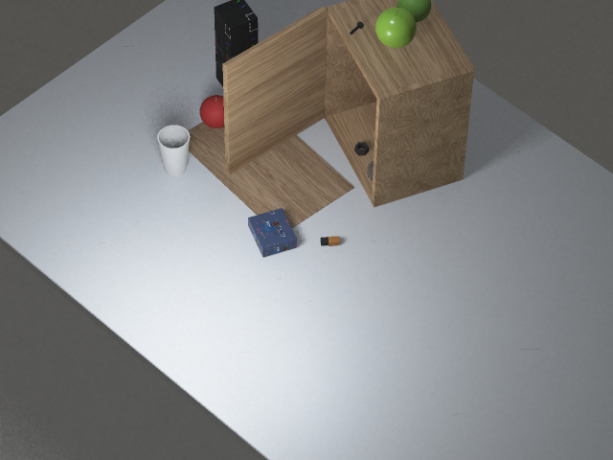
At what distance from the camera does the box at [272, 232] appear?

I'd say 4.44 metres.

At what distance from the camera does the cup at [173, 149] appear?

I'd say 4.49 metres.

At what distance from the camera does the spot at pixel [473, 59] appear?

I'd say 5.87 metres.

